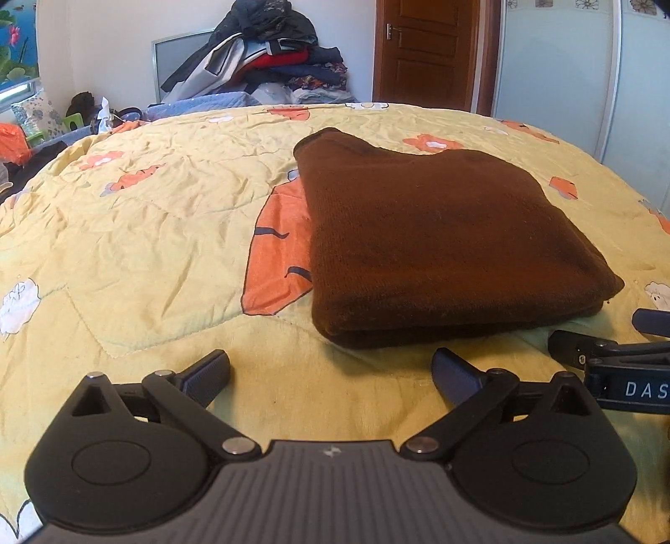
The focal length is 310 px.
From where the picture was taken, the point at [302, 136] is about 0.42 metres away.
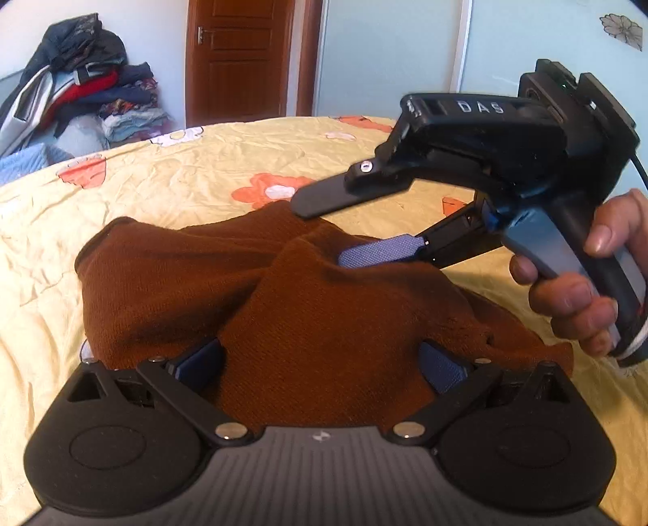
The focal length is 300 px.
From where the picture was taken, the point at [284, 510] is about 0.04 metres away.
